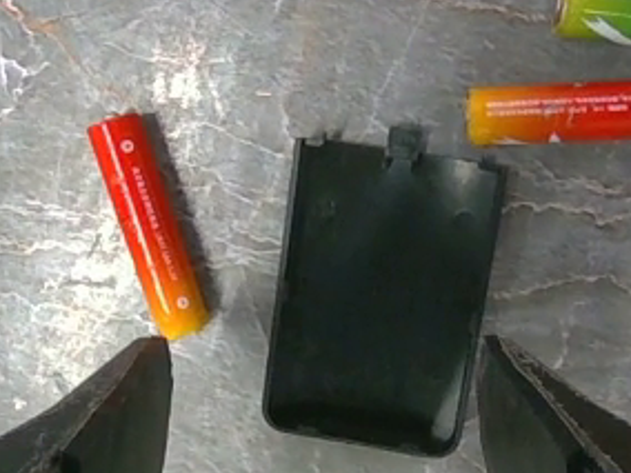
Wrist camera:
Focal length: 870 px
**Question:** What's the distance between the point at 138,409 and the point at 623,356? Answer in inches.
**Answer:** 3.6 inches

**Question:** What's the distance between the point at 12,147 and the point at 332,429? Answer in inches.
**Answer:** 3.3 inches

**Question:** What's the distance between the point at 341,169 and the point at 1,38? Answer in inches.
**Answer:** 2.8 inches

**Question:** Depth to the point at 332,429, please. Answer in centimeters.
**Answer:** 16.9 centimeters

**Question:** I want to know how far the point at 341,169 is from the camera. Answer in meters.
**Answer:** 0.163 meters

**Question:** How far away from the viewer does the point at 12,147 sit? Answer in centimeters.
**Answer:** 17.4 centimeters

